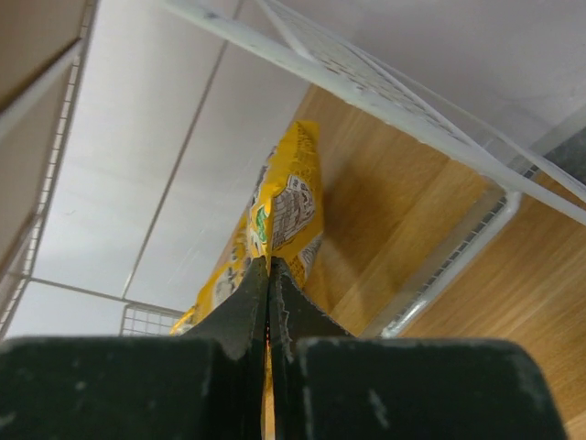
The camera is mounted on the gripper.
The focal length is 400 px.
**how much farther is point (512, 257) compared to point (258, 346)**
Looks like 30.9 centimeters.

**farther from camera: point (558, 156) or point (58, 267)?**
Point (58, 267) is more distant.

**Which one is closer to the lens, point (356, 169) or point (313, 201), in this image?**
That's point (313, 201).

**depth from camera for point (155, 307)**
Its depth is about 39.1 centimeters.

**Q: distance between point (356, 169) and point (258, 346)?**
Best guess: 14.9 centimeters.

